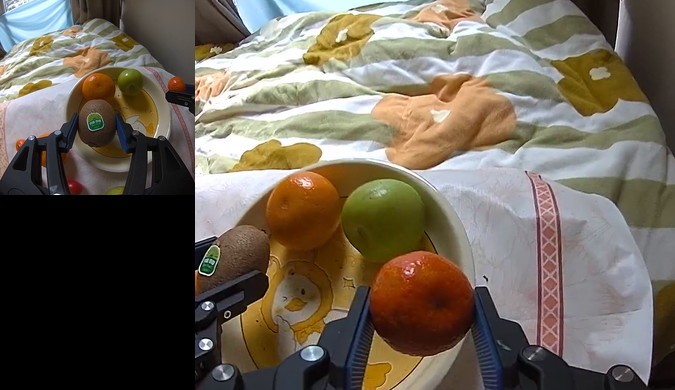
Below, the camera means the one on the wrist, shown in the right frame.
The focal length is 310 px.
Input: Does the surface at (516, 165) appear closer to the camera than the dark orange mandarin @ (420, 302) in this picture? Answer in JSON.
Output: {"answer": false}
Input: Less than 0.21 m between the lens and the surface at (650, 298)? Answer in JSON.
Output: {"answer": true}
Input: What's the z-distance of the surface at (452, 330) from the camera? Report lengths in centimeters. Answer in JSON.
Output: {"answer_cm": 9.4}
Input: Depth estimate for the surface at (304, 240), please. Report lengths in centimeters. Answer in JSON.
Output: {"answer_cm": 19.3}
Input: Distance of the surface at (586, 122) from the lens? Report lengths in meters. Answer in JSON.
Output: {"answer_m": 0.504}
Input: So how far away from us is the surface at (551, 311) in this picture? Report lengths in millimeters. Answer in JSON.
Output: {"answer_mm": 175}
